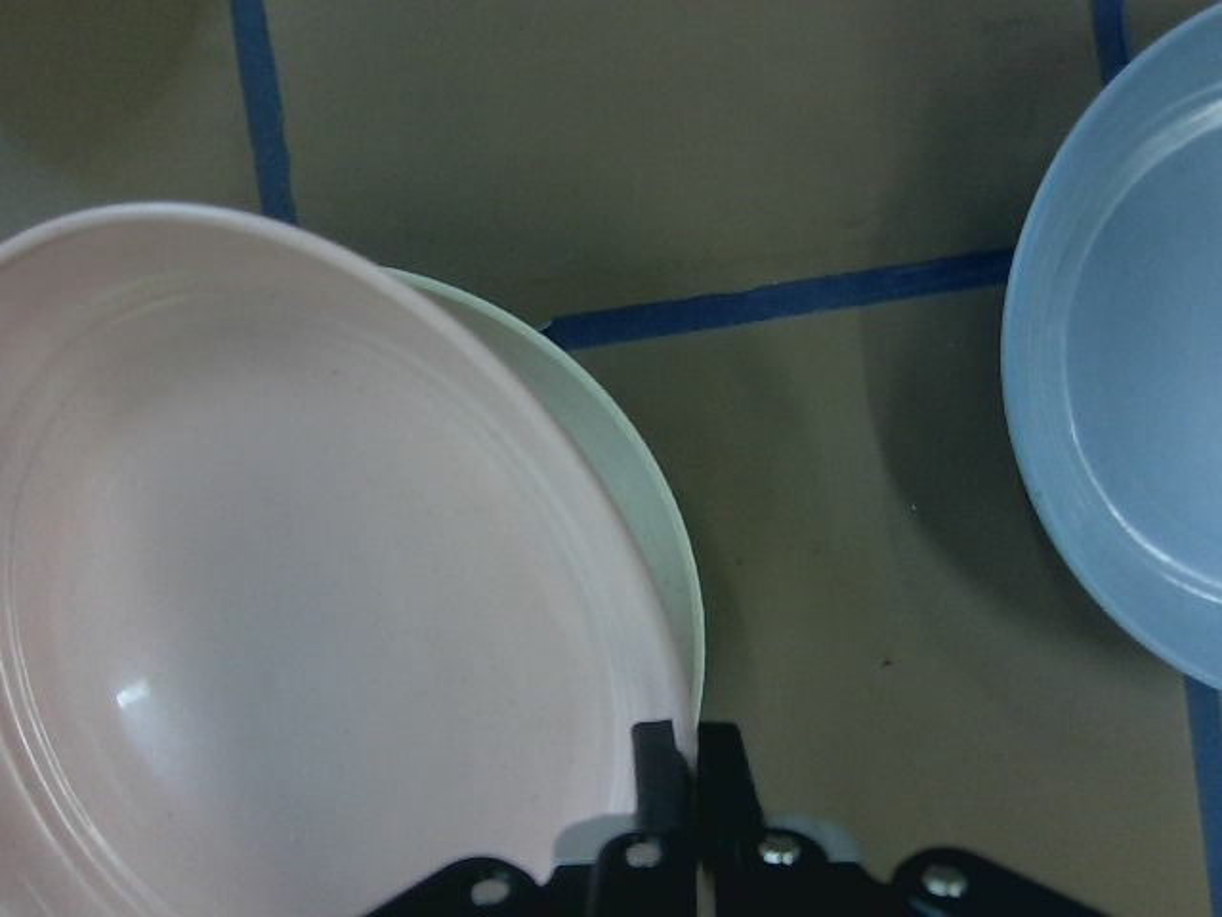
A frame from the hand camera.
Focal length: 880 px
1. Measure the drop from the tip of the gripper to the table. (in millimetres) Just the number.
98
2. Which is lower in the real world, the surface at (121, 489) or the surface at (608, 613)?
surface at (121, 489)
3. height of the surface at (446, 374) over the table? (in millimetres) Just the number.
81
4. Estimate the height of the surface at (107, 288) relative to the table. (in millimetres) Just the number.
77
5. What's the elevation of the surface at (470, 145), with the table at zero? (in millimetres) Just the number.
0
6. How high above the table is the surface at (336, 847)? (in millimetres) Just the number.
52
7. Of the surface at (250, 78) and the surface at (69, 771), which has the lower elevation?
surface at (250, 78)
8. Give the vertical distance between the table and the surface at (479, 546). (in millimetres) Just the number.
68
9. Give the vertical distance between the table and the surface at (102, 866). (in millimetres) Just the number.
49
